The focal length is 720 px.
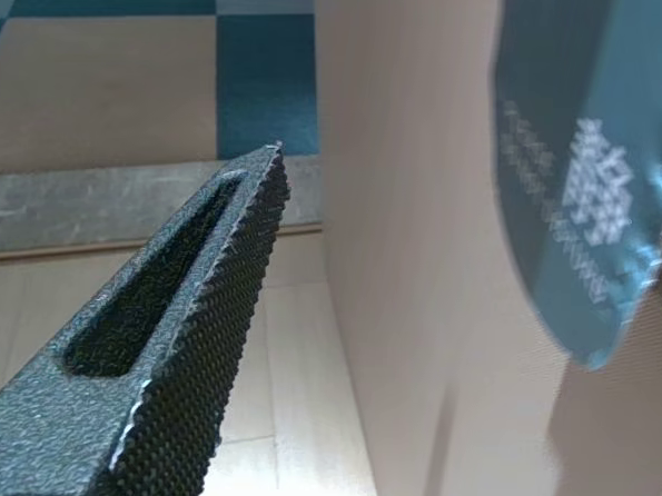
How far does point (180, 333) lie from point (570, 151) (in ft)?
0.339

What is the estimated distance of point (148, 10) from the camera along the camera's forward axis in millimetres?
1904

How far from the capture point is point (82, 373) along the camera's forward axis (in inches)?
3.32

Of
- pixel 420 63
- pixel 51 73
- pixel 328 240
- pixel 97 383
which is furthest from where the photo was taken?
pixel 51 73

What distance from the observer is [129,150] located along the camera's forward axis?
1.527 metres

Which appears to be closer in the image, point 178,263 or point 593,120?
point 178,263

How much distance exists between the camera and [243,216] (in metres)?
0.103

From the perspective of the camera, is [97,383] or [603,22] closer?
[97,383]

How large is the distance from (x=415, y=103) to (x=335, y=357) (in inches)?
30.01

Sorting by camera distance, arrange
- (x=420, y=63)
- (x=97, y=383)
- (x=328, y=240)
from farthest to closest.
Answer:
(x=328, y=240) → (x=420, y=63) → (x=97, y=383)

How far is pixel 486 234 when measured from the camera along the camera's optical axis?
0.389 meters

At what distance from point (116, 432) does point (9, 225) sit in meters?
1.440

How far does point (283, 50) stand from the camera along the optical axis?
1752 mm

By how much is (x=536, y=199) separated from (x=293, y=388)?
3.383 ft

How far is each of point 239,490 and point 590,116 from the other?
1011 millimetres

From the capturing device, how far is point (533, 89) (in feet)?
0.558

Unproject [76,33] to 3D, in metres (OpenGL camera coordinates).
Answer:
(-0.587, 0.510, -1.839)

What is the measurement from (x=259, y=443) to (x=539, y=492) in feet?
2.616

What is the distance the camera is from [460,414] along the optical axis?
0.505 m

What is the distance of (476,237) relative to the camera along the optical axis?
40.9 cm

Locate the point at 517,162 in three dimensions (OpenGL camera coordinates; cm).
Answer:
(5.1, 2.3, -18.9)

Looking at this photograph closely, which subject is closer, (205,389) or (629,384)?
(205,389)

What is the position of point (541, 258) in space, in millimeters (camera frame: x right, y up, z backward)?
(55, -3, -183)
